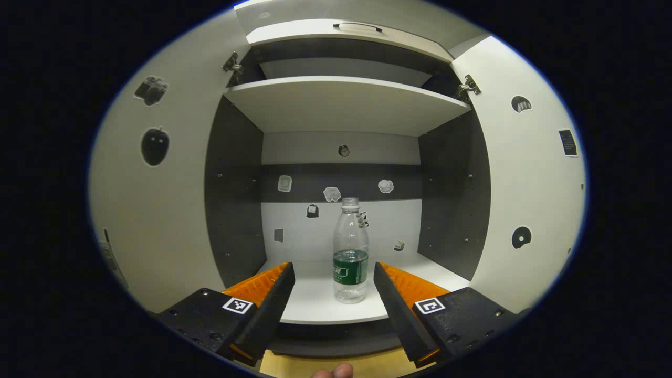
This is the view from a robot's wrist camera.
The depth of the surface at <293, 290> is 0.30m.
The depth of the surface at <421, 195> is 0.48m.
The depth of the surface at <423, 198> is 0.48m.
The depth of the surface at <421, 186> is 0.49m.
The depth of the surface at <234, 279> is 0.23m.
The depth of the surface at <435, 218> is 0.41m.
